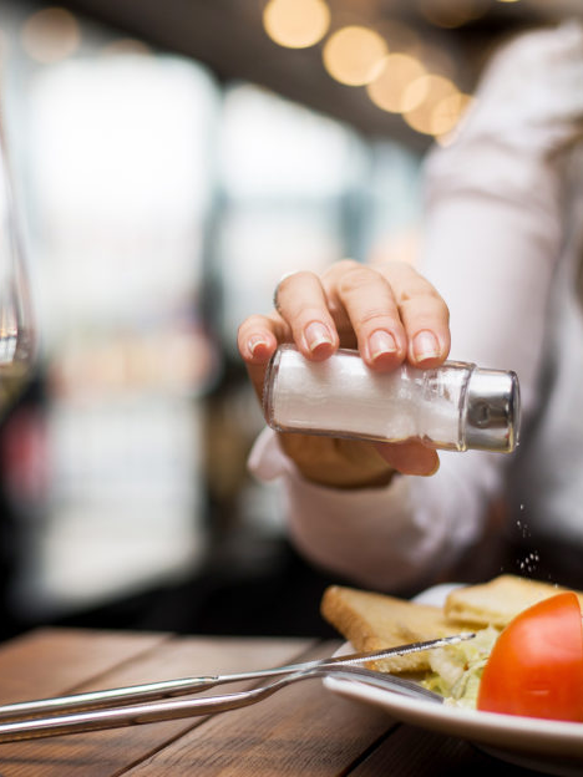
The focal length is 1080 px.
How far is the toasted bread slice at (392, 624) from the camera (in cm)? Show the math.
Edges: (321, 600), (465, 631)
Physical span ≈ 8.4 cm
Span in pixels = √((465 − 321)² + (631 − 600)²) = 147 px
Distance from the camera = focal length × physical span / span in pixels = 1080 × 8.4 / 147 = 61.7 cm
